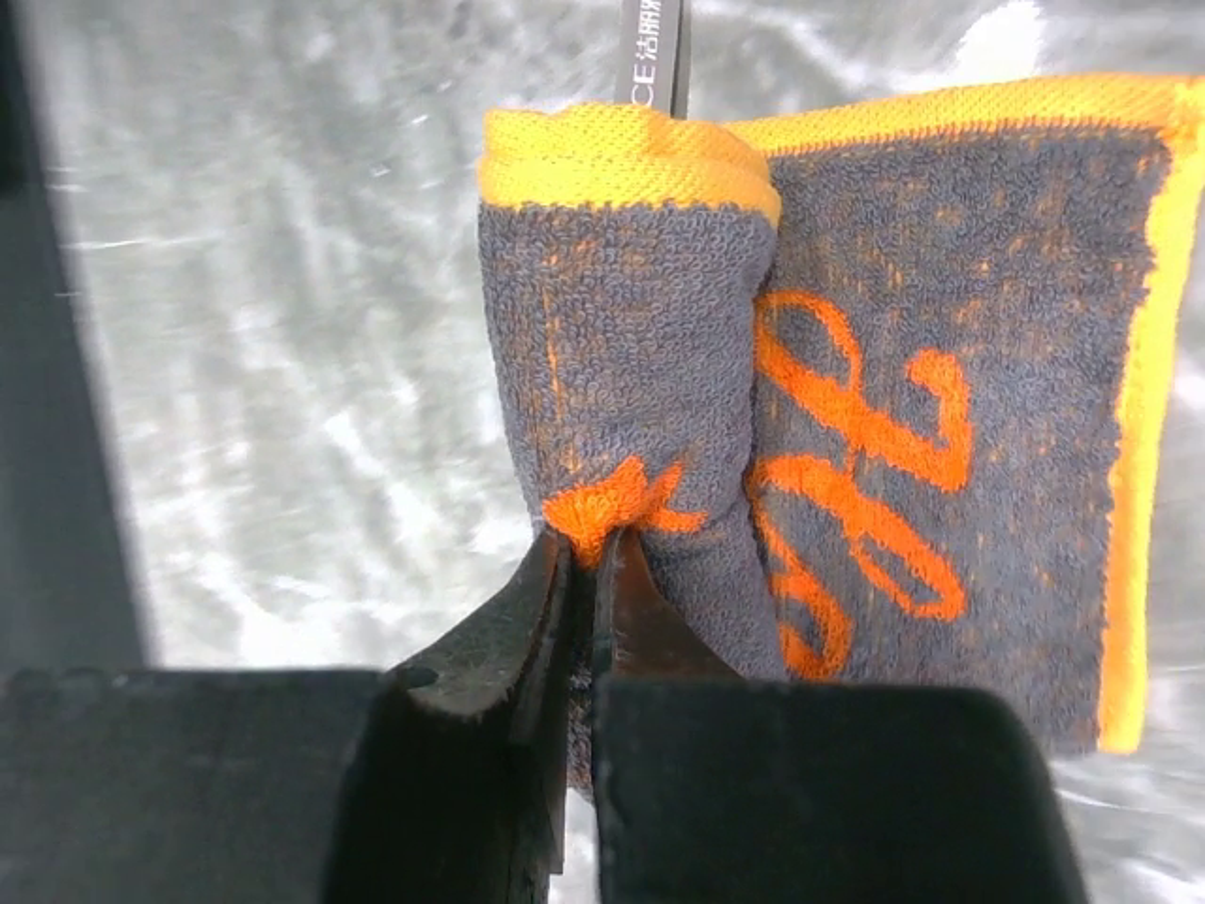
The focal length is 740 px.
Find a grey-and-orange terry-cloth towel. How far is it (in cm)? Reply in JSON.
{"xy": [848, 349], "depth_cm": 14.5}
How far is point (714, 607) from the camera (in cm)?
14.0
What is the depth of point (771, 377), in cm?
15.1
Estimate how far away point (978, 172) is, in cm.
13.3
